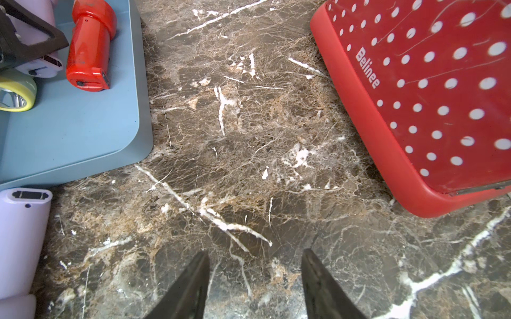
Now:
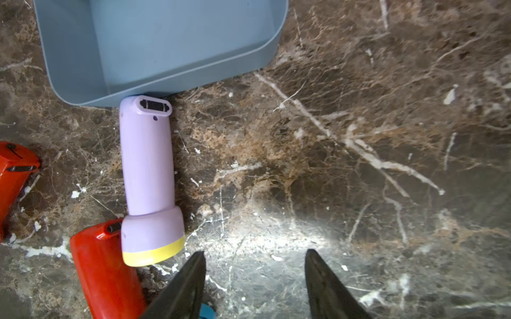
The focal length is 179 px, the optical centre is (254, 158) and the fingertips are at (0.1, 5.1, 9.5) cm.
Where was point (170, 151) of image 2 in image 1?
[40, 236]
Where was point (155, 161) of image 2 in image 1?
[15, 246]
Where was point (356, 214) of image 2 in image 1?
[210, 275]
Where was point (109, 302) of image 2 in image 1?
out of view
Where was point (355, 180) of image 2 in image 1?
[208, 242]
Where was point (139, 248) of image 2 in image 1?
out of view
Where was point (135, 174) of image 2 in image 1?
out of view
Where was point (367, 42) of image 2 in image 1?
[213, 143]
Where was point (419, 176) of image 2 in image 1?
[254, 232]
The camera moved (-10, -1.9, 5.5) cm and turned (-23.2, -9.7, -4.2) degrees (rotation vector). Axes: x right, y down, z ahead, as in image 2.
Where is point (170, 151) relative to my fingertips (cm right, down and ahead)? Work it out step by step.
In image 1: (40, 236)
Lens distortion: small
Corrected for the turn = (40, 236) rotated by (23.2, 9.7, 4.2) degrees = (110, 142)
Parallax in x = 110 - 170 = -60 px
Pixels from centre = 110 - 254 = -144 px
Depth = (focal length * move right - pixels from centre * move ahead) / parallax = (179 * (-10) - (-144) * 5.5) / (-60) = (-1790 - (-792)) / (-60) = -998 / (-60) = 16.6 cm
Right of the camera = (x - centre x) * depth / focal length = (170 - 254) * 16.6 / 179 = -7.8 cm
Down from the camera = (y - centre y) * depth / focal length = (151 - 158) * 16.6 / 179 = -0.6 cm
From the fingertips = (right, down, depth) - fingertips = (-7.8, -0.6, 16.6) - (0.1, 5.1, 9.5) = (-7.9, -5.7, 7.1) cm
Between the fingers? no
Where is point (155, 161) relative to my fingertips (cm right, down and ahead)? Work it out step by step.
In image 1: (15, 246)
Lens distortion: small
Corrected for the turn = (15, 246) rotated by (23.2, 9.7, 4.2) degrees = (95, 148)
Parallax in x = 95 - 155 = -60 px
Pixels from centre = 95 - 254 = -159 px
Depth = (focal length * move right - pixels from centre * move ahead) / parallax = (179 * (-10) - (-159) * 5.5) / (-60) = (-1790 - (-874.5)) / (-60) = -915.5 / (-60) = 15.3 cm
Right of the camera = (x - centre x) * depth / focal length = (155 - 254) * 15.3 / 179 = -8.5 cm
Down from the camera = (y - centre y) * depth / focal length = (161 - 158) * 15.3 / 179 = 0.3 cm
From the fingertips = (right, down, depth) - fingertips = (-8.5, 0.3, 15.3) - (0.1, 5.1, 9.5) = (-8.6, -4.8, 5.8) cm
Between the fingers? no
